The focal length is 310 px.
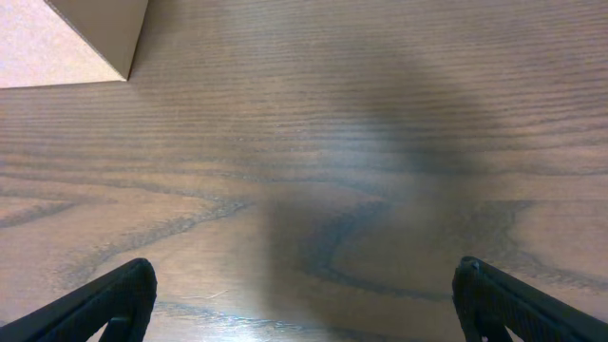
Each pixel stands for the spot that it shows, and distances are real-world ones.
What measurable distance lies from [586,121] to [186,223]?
0.250 m

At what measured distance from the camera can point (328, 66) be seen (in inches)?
8.59

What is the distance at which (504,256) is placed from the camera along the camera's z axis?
162 mm

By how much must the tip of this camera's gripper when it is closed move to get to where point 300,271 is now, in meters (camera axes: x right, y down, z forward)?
(0.000, 0.021, 0.075)

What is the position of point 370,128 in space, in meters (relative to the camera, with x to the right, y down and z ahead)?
(0.044, -0.026, 0.197)

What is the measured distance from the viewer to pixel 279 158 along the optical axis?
0.643ft

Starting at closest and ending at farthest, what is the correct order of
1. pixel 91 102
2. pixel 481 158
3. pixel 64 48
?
1. pixel 481 158
2. pixel 64 48
3. pixel 91 102

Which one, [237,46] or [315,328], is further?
[237,46]

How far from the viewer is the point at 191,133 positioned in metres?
0.209

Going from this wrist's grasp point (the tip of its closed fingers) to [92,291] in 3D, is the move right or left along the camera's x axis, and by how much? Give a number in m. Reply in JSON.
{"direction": "left", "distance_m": 0.049}

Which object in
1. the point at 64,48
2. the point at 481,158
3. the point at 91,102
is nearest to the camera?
the point at 481,158

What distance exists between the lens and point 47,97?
0.765ft

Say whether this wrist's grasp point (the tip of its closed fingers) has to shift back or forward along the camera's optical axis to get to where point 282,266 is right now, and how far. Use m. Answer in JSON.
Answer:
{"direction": "forward", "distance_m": 0.077}

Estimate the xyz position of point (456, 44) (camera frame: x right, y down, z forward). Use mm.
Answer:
(109, -88, 214)

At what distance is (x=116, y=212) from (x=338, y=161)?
5.65 inches

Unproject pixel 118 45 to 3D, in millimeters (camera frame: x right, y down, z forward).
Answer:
(-131, -89, 219)

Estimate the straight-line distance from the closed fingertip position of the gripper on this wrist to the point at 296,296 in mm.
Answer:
78

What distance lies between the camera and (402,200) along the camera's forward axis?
179 millimetres

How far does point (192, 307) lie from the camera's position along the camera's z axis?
0.169 meters

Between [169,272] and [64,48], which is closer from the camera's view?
[169,272]

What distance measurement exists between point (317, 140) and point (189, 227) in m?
0.095

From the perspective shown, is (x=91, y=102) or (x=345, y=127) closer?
(x=345, y=127)

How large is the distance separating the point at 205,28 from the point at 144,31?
0.051 metres

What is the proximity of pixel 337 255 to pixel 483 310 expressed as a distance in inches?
3.82

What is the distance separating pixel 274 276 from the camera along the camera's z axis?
17.0 cm

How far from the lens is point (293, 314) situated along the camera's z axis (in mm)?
162

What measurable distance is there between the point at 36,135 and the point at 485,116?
30.9 cm
